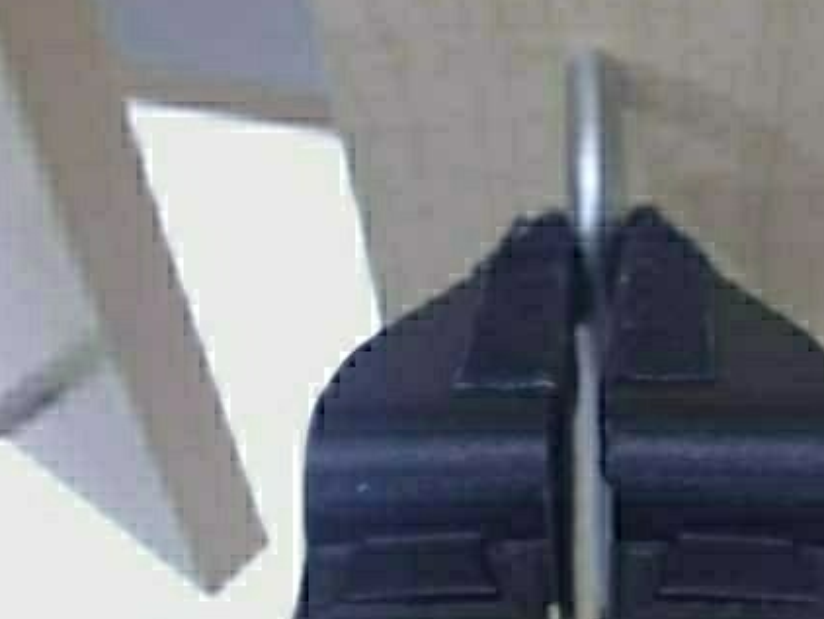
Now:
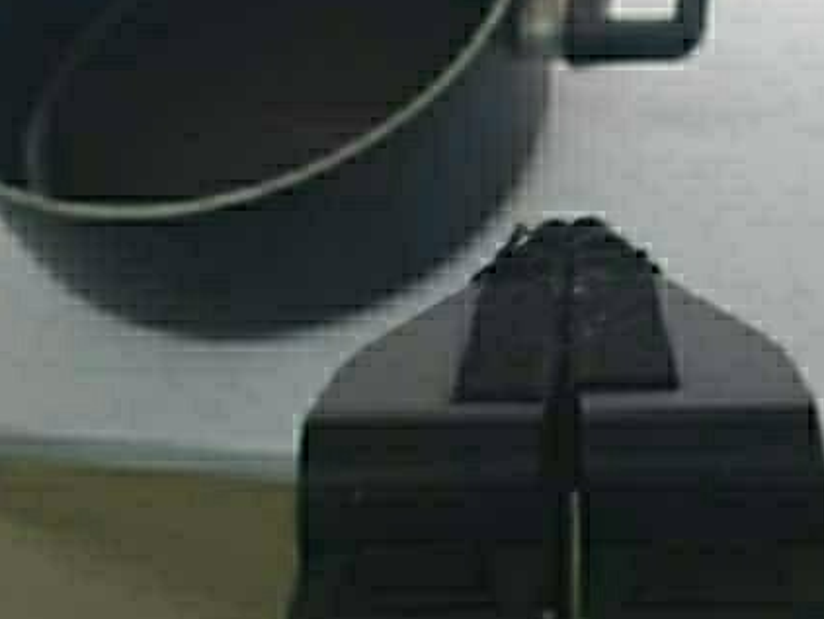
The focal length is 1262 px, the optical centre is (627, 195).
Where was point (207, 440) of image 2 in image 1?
out of view
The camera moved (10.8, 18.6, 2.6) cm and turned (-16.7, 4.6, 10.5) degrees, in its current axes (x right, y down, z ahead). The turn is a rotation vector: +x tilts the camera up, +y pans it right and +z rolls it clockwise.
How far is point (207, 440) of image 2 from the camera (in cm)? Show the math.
Same point in image 1: out of view, so can't triangulate
Estimated depth ≈ 41.7 cm
